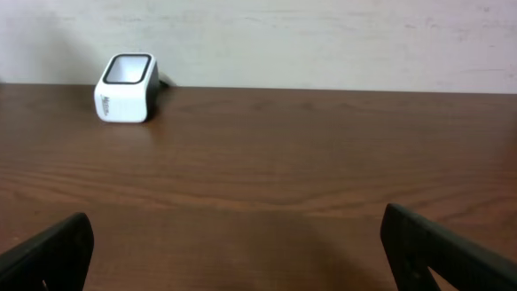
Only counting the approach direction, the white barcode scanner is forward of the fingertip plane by 36.6 cm.
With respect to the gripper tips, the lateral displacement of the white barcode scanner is 17.0 cm left.
